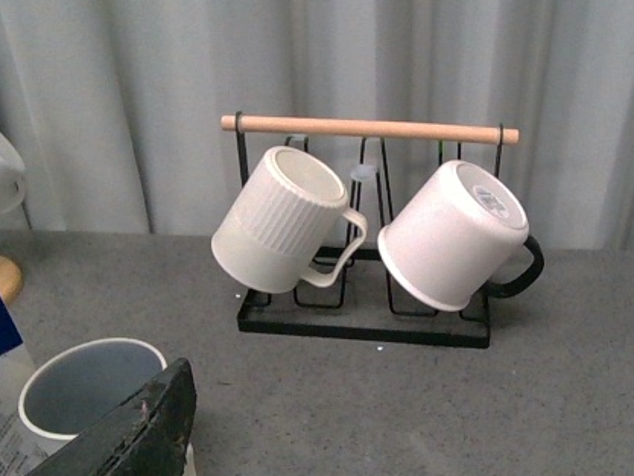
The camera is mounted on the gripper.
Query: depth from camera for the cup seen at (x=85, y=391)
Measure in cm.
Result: 40.4 centimeters
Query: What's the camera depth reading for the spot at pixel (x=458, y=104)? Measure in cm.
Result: 62.4 centimeters
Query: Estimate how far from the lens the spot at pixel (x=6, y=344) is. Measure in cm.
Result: 36.2 centimeters
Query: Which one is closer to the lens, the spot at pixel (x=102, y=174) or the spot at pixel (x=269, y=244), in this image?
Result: the spot at pixel (x=269, y=244)
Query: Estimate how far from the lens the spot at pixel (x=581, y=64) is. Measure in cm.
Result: 58.9 centimeters
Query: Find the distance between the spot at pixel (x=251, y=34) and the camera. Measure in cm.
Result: 59.3 centimeters
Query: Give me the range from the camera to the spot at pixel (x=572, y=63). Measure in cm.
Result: 59.6 centimeters
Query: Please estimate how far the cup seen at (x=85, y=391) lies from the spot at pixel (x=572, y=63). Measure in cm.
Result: 53.0 centimeters
